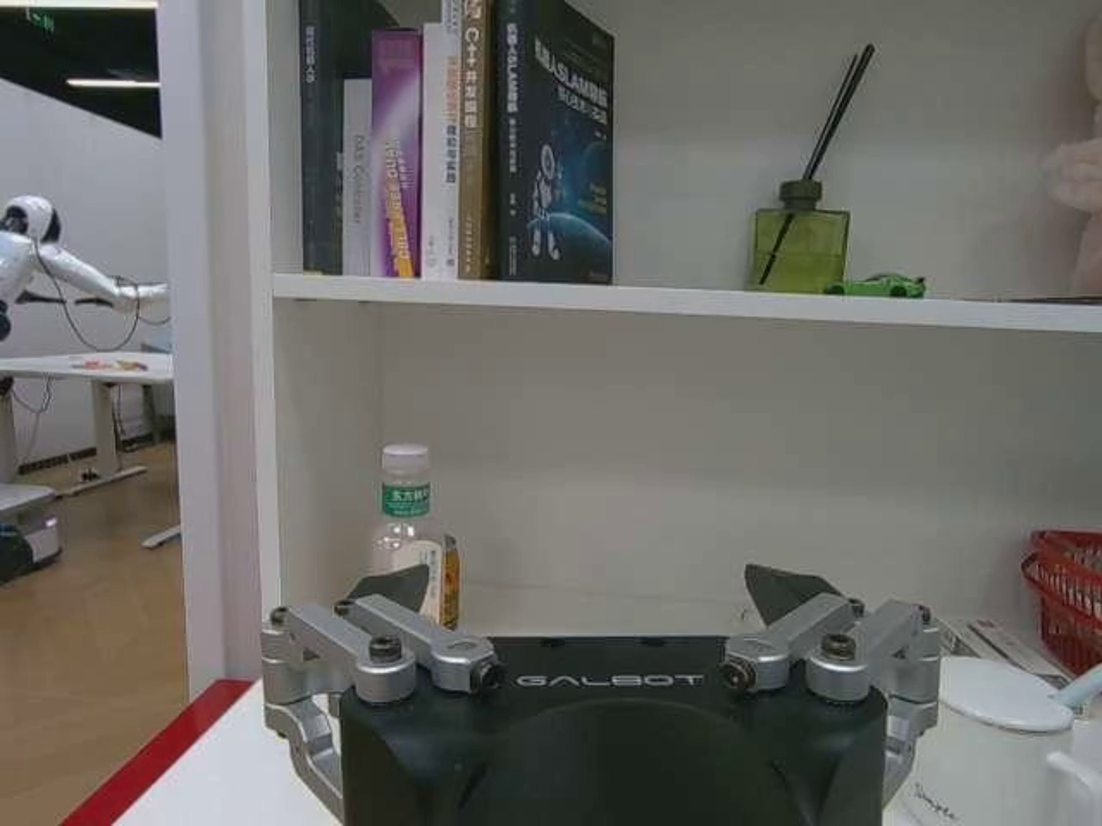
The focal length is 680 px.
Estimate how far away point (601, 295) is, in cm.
50.2
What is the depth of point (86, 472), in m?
3.919
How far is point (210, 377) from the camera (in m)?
0.807
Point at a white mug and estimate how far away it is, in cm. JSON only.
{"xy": [992, 764], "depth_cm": 40.6}
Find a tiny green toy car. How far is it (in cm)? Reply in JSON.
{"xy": [885, 283], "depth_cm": 56.6}
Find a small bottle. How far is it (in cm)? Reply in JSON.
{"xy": [801, 240], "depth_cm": 66.8}
